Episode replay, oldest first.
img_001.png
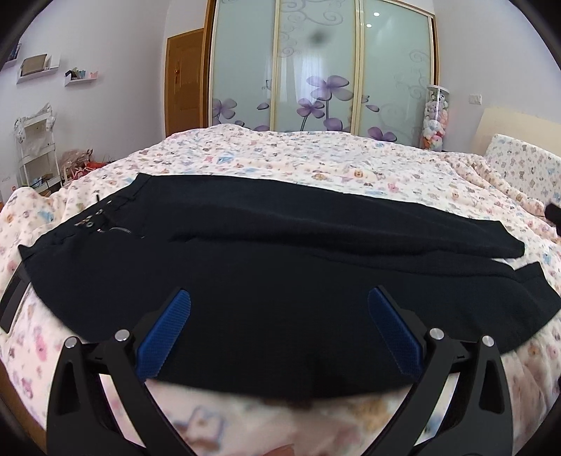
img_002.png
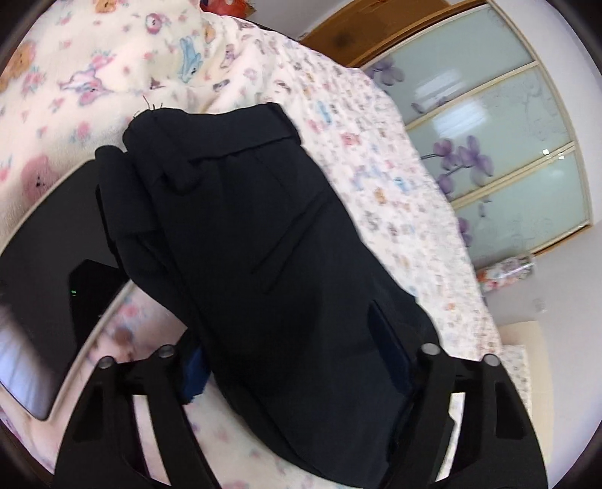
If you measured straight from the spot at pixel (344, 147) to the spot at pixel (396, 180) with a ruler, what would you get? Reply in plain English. Somewhere around 21.5cm.
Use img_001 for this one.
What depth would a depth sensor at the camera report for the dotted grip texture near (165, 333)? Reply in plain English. Approximately 7.6cm.
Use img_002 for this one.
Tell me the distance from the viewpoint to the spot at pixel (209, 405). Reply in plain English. Estimated at 9.1cm.
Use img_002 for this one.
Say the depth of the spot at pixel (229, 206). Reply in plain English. That's 11.9cm.
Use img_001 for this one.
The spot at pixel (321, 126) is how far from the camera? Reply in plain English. Roughly 200.6cm from the viewpoint.
